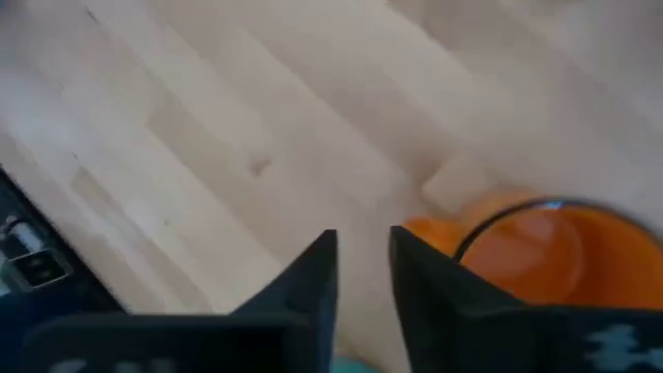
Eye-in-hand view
In the wrist camera view, aligning the jaws with the orange mug takes a move of 15.9 centimeters right and 7.4 centimeters down.
The orange mug sits 24.7 centimeters from the camera.
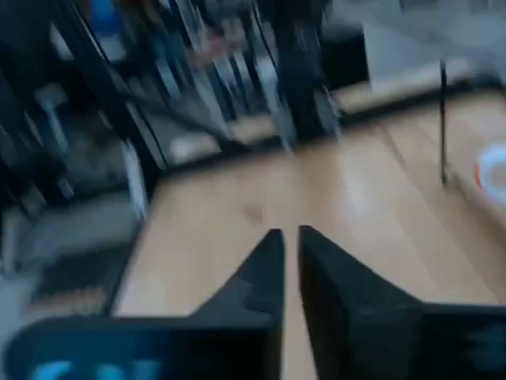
The handle sits 32.7 centimeters from the camera.
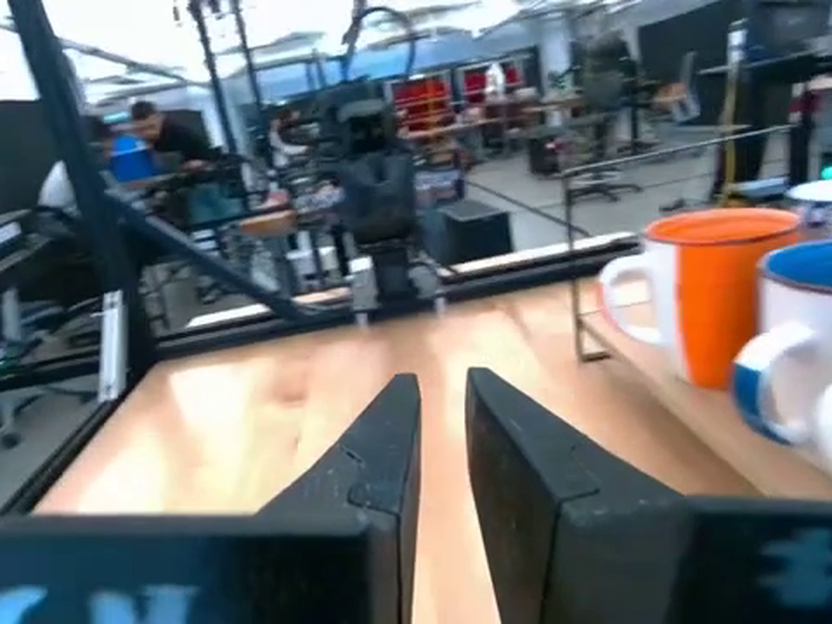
The mug at column 706, row 245 sits 33.5 centimeters from the camera.
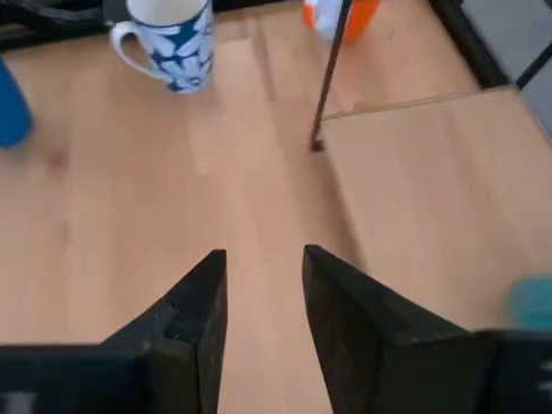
The handle sits 38.2 centimeters from the camera.
